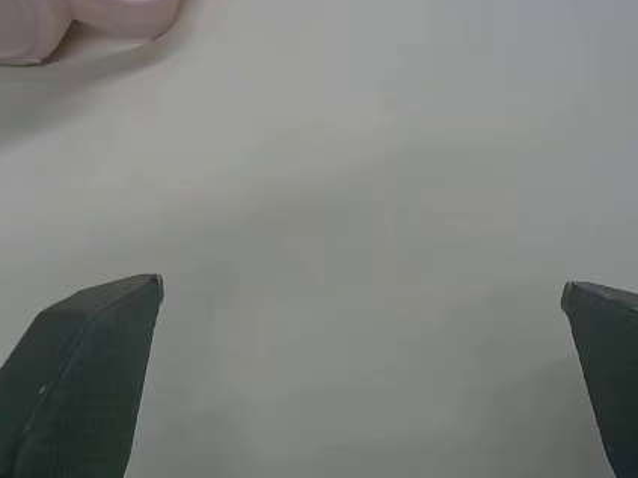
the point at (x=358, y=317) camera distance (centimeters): 11.7
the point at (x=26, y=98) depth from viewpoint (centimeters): 18.1
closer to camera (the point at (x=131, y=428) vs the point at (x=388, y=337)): point at (x=131, y=428)
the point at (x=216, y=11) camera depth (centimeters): 18.0
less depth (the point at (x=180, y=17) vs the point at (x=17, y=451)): point at (x=17, y=451)
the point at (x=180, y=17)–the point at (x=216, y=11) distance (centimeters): 1.1
